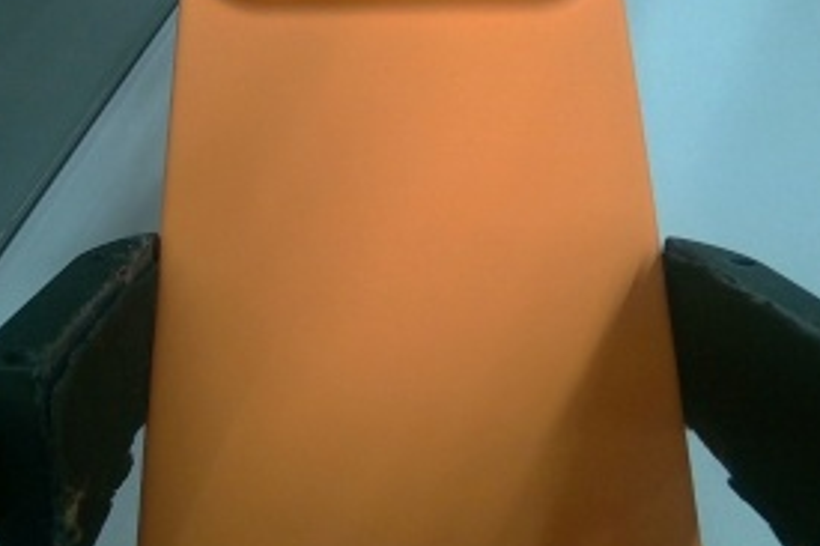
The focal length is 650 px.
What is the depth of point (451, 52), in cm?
9.4
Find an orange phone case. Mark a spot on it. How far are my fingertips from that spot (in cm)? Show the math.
Where the fingertips would meet: at (407, 276), depth ≈ 11.4 cm
Orange phone case: at (415, 434), depth ≈ 7.9 cm
Ahead = object depth - fingertip depth = 7.9 - 11.4 = -3.5 cm
Right of the fingertips ≈ -0.2 cm
Down from the fingertips ≈ 1.7 cm
Total distance = √(ahead² + right² + down²) = √((-3.5)² + (-0.2)² + 1.7²) = 3.9 cm
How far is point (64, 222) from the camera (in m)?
0.152
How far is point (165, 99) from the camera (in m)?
0.163
